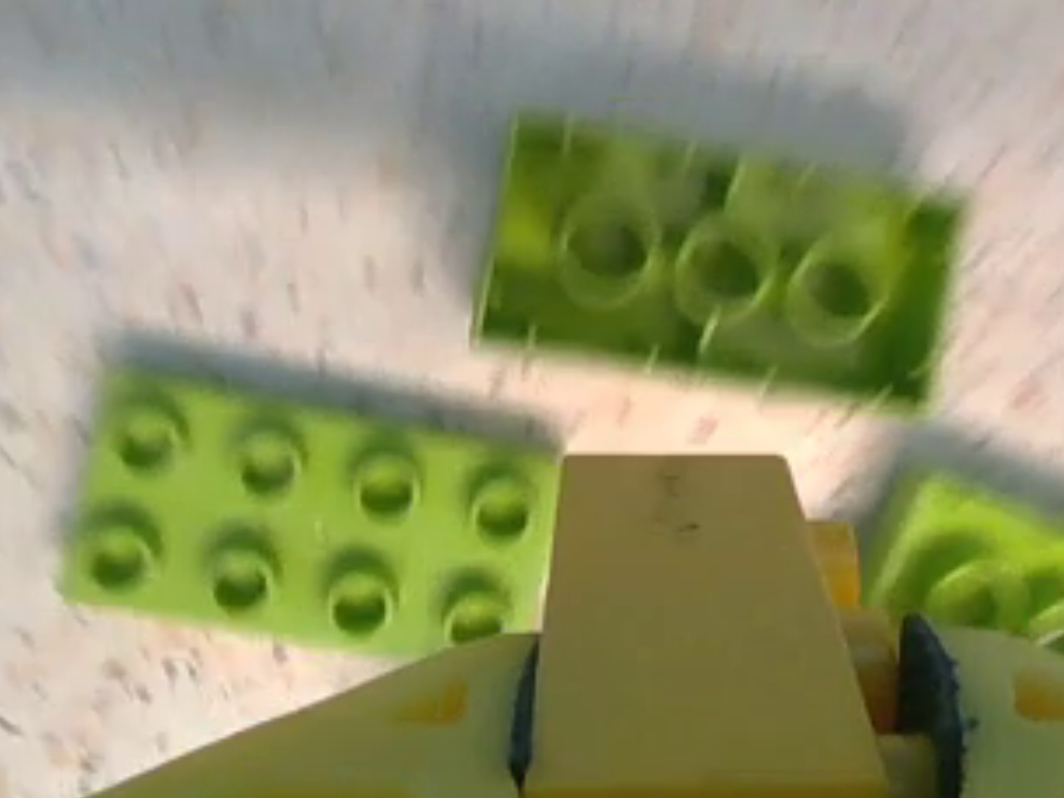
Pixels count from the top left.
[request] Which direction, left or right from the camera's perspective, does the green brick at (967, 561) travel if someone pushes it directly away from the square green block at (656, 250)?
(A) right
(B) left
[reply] (A)
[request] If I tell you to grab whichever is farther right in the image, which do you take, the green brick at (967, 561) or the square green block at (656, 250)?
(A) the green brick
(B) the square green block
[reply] (A)
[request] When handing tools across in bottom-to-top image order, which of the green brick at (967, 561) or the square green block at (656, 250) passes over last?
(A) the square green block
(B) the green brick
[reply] (A)
